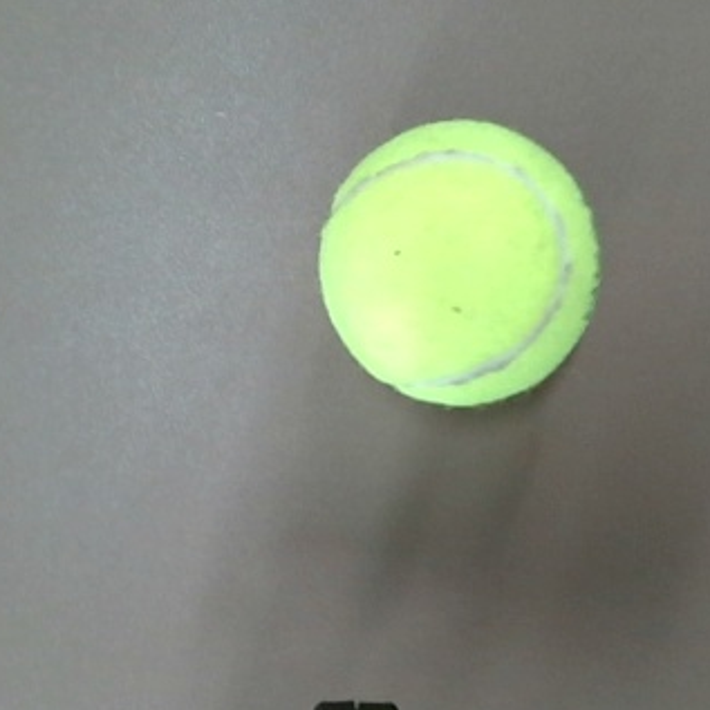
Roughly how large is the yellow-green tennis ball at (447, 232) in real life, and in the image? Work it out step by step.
Real size ~ 6.4 cm
Edges: (414, 131), (503, 396)
Apparent size = sqrt((503 - 414)**2 + (396 - 131)**2) = 280 px
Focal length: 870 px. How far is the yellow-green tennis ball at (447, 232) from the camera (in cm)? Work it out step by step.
Depth = focal length * real size / apparent size = 870 * 6.4 / 280 = 19.9 cm
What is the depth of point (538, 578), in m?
0.250
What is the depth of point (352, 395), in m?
0.241
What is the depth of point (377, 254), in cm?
18.9
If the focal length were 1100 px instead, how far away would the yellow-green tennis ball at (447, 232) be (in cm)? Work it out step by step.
Depth = focal length * real size / apparent size = 1100 * 6.4 / 280 = 25.1 cm
